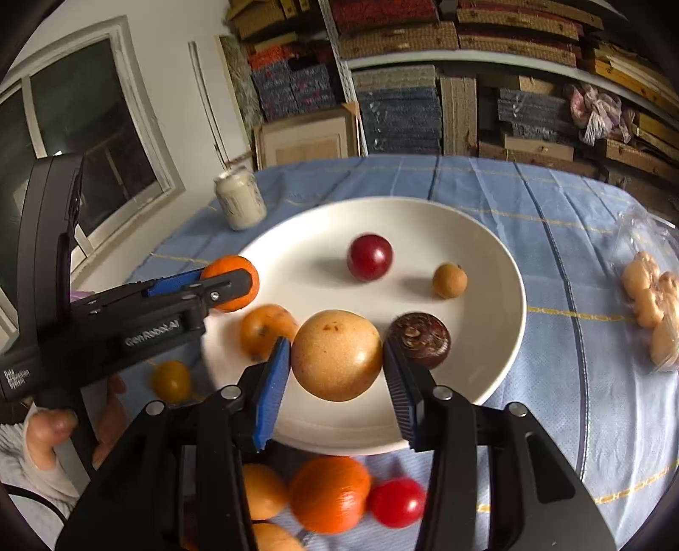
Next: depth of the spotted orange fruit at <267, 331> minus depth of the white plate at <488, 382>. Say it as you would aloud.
Fifty-four millimetres.
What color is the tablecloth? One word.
Blue
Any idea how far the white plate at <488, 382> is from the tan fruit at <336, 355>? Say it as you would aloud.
Eighty-five millimetres.
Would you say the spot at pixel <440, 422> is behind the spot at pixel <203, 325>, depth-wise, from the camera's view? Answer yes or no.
No.
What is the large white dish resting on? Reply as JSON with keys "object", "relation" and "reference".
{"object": "large white dish", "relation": "on", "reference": "table"}
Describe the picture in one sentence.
Black grippers hold round fruits over a large white dish on a cloth-covered table, with shelves of stacked boxes or cases behind.
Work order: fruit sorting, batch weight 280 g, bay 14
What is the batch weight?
The batch weight is 280 g.
